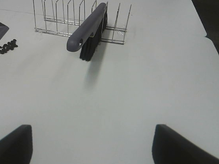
Aiming the tool tip at the brush @ column 86, row 30 without moving forward requires 0.6 cm left and 3.2 cm up.
For the fingertips to be even with the brush @ column 86, row 30, the arm must advance 36.0 cm.
